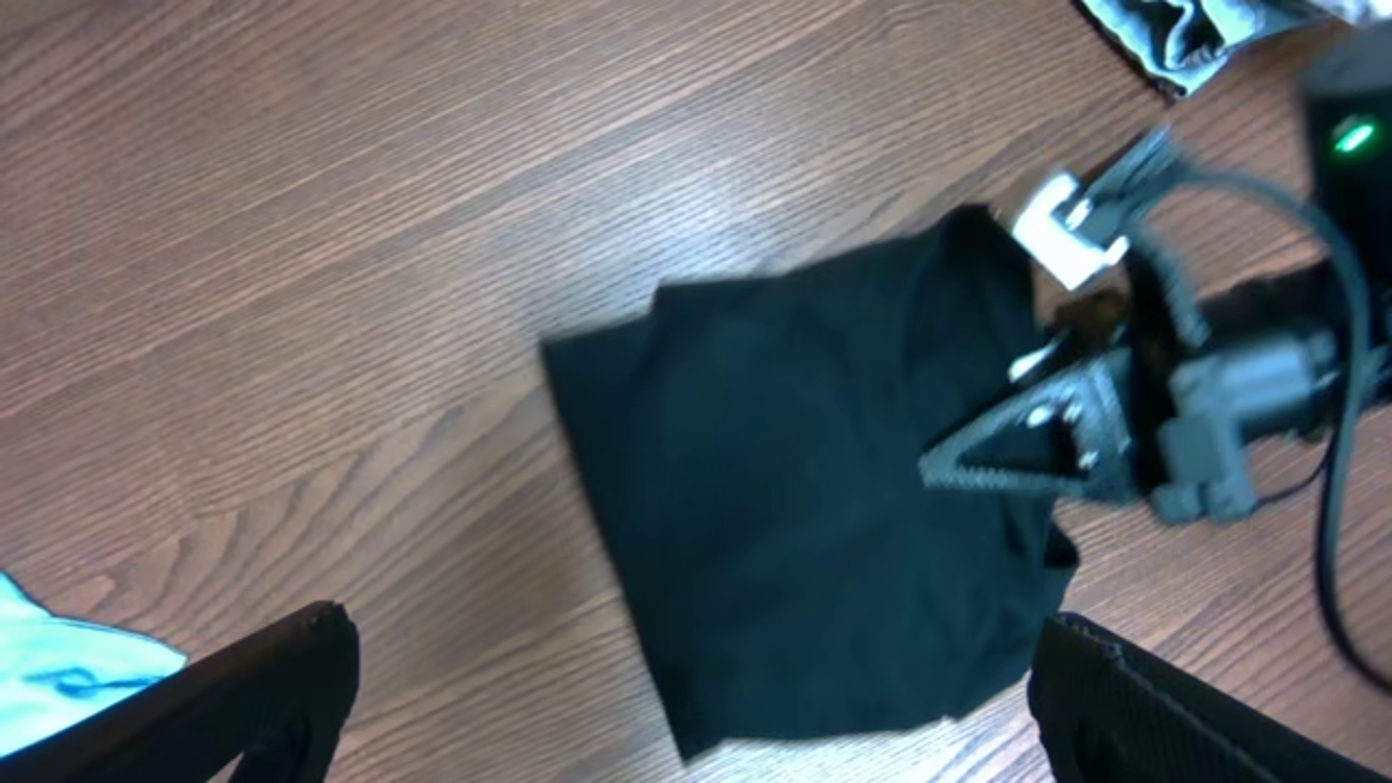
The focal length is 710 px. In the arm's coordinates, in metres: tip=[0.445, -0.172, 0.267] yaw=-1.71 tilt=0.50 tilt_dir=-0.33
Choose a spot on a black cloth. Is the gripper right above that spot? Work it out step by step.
Black cloth: at (842, 594)
Where the gripper would land: (641, 475)
Offset right in the image ≈ 0.107 m
Offset up in the image ≈ -0.063 m
Image right, in the arm's axes = (cos(yaw), sin(yaw)) = (cos(-1.71), sin(-1.71)) = (-0.139, -0.990)
Image up, in the arm's axes = (-sin(yaw), cos(yaw)) = (0.990, -0.139)
Move = offset right × image right + offset up × image up = 0.107 × (-0.139, -0.990) + (-0.063) × (0.990, -0.139) = (-0.077, -0.097) m
New position = tip + move = (0.445, -0.172) + (-0.077, -0.097) = (0.368, -0.269) m
Distance to move = √((-0.077)² + (-0.097)²) = 0.124 m
Lined up (within 0.02 m)? 0.124 ≥ 0.02, so no
